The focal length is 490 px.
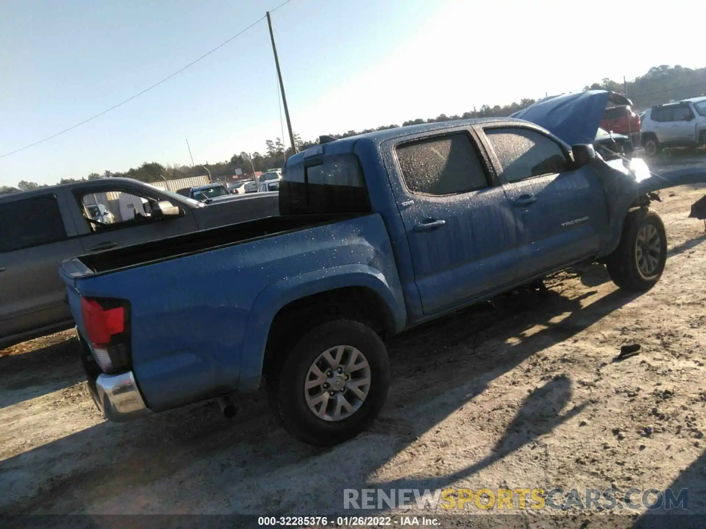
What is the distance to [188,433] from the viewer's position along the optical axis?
3596mm

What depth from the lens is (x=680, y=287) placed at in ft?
15.6

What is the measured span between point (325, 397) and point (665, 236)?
4027 millimetres

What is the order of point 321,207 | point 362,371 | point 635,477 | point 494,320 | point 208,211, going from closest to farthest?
1. point 635,477
2. point 362,371
3. point 321,207
4. point 494,320
5. point 208,211

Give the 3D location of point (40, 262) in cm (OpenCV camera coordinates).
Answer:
(-334, -3, 529)

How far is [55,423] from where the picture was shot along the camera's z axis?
163 inches

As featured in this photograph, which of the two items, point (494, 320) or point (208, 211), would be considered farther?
point (208, 211)

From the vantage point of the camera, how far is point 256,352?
281 centimetres

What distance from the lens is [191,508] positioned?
2734mm

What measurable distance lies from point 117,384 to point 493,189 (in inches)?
116

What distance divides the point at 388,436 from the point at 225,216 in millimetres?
4223

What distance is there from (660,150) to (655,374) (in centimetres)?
1686

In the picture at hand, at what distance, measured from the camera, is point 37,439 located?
153 inches

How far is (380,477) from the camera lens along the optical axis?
2762 millimetres

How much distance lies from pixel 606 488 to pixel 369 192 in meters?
2.20

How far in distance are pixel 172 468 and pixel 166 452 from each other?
0.84ft

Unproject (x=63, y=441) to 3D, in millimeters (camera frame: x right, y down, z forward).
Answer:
(-2218, 1357, 3785)

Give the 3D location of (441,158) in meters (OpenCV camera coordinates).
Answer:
(0.68, -0.82, 3.82)

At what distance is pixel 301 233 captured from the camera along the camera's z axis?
9.94ft

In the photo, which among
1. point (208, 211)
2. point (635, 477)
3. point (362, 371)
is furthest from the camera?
point (208, 211)

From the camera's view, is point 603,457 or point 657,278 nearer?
point 603,457

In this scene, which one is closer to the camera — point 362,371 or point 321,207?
point 362,371

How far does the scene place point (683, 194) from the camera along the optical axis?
9281 millimetres
